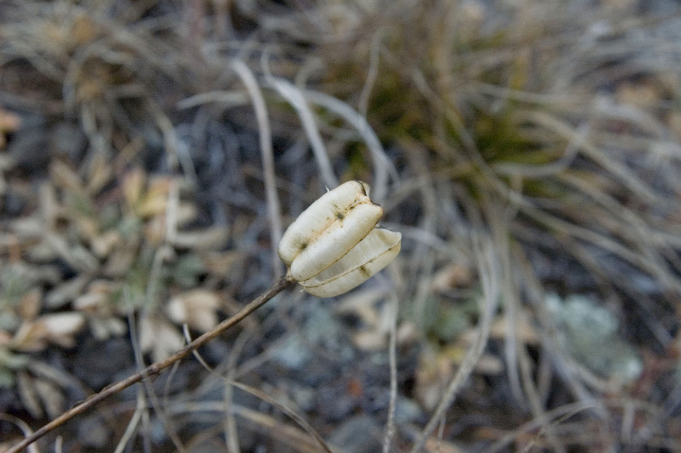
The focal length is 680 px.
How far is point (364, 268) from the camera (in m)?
0.107
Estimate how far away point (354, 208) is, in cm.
10.2
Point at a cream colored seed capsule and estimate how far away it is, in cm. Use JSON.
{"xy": [338, 241], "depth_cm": 10.3}
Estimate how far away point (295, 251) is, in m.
0.106
